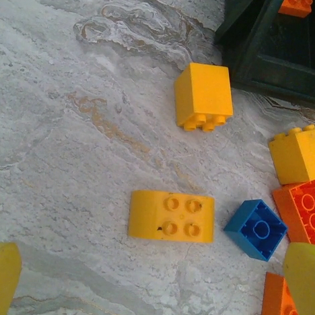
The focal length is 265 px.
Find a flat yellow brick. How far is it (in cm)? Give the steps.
Location: (172, 215)
Edge pixels: (129, 213), (214, 219)
Size in the image = √((214 - 129)² + (219 - 213)²) = 85 px
Real size ≈ 6.0 cm
Depth = focal length · real size / size in the image = 265 · 6.0 / 85 = 18.7 cm
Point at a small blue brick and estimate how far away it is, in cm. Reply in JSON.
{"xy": [256, 228], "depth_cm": 19.8}
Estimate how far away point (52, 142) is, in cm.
18.2
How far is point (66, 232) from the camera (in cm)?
17.3
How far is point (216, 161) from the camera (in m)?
0.215
